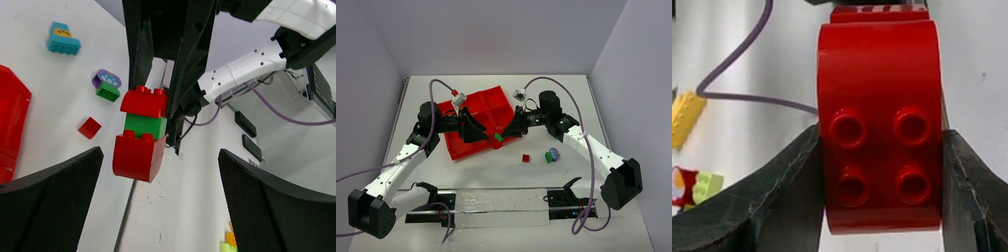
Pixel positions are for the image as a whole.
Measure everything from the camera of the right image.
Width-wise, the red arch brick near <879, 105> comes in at 3.2 cm.
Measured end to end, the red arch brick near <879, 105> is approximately 6.9 cm.
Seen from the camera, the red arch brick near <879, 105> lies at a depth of 13.3 cm.
